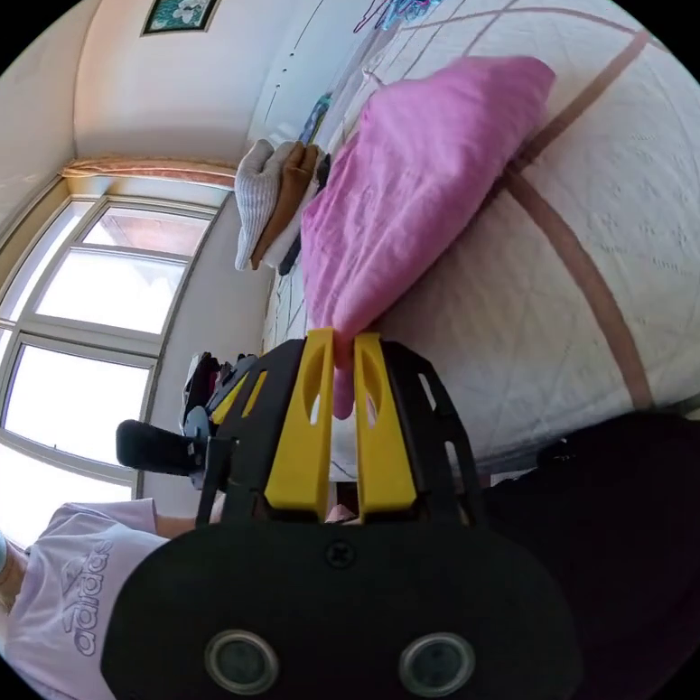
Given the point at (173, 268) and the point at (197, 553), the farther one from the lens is the point at (173, 268).
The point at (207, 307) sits 1244 mm from the camera.
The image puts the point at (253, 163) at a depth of 523 mm.
